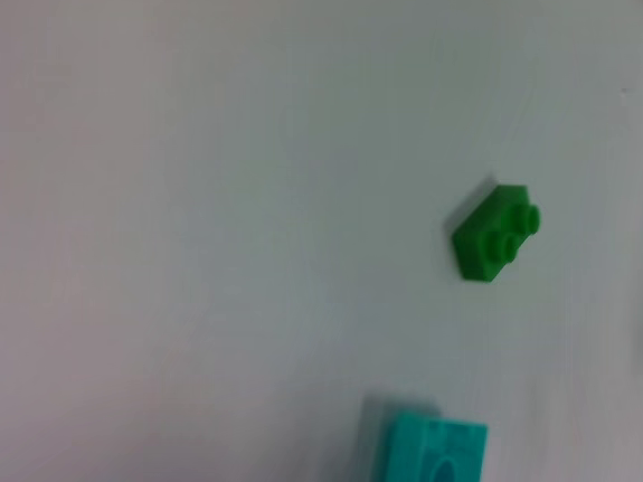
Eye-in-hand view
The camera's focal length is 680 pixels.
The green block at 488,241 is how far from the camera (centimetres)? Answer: 19.5
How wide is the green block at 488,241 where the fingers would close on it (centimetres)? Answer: 1.8
